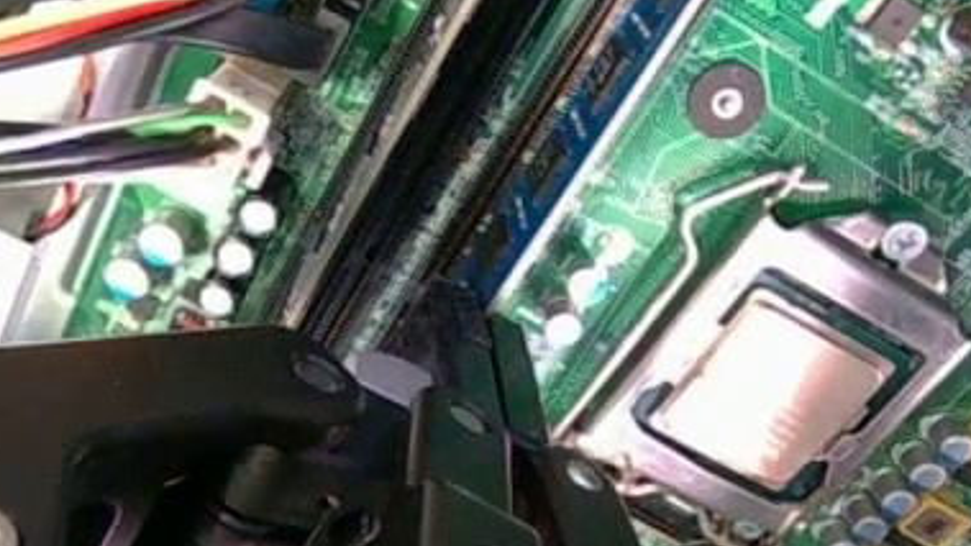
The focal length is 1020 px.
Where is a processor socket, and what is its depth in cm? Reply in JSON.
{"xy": [780, 385], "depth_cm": 18.0}
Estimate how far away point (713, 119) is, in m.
0.161
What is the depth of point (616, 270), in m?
0.177
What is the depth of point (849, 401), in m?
0.180
